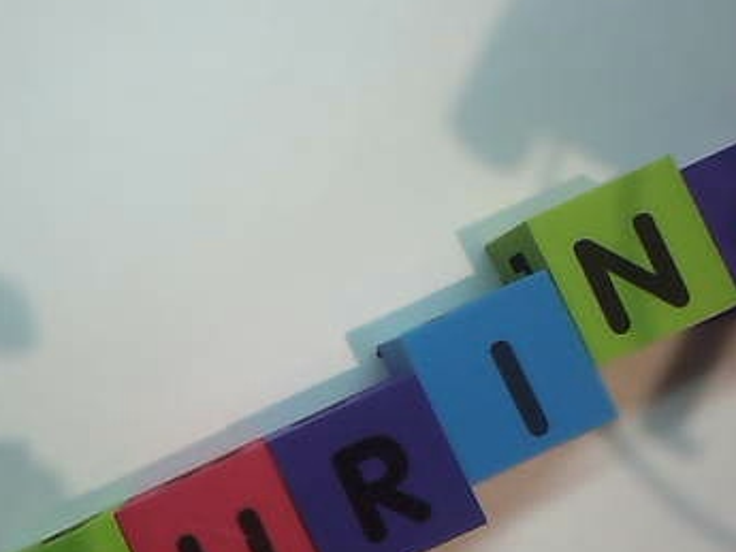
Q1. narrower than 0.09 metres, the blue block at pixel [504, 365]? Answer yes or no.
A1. yes

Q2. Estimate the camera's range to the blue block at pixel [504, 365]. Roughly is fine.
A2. roughly 30 centimetres

